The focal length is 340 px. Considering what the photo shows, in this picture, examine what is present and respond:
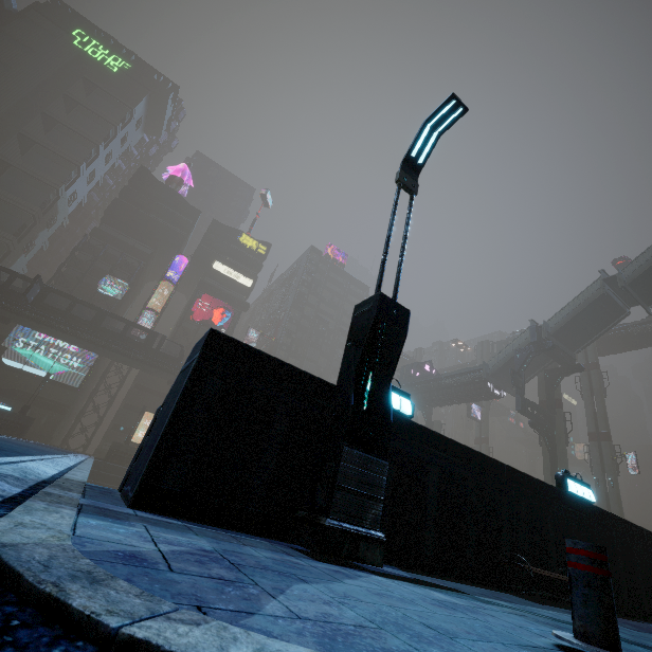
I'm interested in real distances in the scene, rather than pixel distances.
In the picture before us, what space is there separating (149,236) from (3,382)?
28306 millimetres

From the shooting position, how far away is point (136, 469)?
12.8ft

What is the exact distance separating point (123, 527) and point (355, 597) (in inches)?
58.5

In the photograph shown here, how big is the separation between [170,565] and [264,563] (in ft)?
2.79

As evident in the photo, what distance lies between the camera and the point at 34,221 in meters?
54.6

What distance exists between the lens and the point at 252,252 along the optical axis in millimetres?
67069

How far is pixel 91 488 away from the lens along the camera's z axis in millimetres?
3975

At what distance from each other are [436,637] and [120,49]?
99.7 meters

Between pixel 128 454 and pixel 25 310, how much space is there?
62.9ft

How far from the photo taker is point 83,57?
64.6 metres

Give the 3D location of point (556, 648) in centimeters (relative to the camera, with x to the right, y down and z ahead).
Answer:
(139, 194, 202)

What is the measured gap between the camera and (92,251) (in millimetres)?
50152

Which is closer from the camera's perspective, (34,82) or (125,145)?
(34,82)

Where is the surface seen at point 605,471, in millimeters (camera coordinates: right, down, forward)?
(31193, 16167, 37276)

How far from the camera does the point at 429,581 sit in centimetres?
376

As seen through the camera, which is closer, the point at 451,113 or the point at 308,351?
the point at 451,113

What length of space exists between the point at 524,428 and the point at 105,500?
8928cm

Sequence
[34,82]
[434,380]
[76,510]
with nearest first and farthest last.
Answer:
[76,510] < [434,380] < [34,82]

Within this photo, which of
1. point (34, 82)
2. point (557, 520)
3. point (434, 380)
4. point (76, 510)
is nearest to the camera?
point (76, 510)

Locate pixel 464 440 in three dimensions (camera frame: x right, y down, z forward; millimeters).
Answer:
(30392, 25143, 73921)

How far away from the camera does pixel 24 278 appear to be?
37.9 m

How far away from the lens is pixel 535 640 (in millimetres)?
2070
